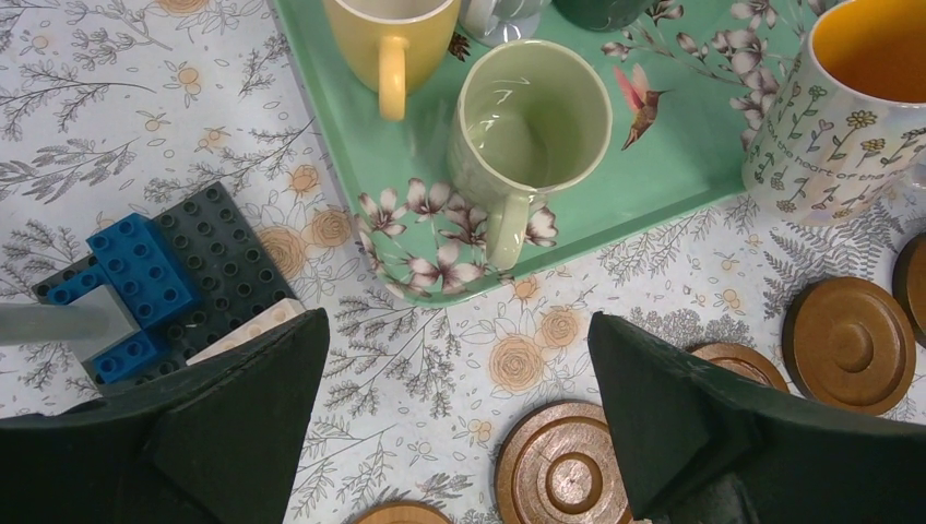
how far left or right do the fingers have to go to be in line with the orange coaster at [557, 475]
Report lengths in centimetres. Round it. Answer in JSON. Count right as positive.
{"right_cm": 7}
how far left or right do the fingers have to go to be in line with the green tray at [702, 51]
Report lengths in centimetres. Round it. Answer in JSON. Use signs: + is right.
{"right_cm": 20}
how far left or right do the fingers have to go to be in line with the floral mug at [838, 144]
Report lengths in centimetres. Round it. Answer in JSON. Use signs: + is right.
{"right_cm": 22}
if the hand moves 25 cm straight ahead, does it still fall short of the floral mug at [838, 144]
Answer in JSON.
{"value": false}
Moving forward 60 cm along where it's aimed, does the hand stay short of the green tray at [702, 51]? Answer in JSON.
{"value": false}
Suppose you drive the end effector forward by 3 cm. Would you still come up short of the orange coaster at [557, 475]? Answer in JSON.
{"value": false}
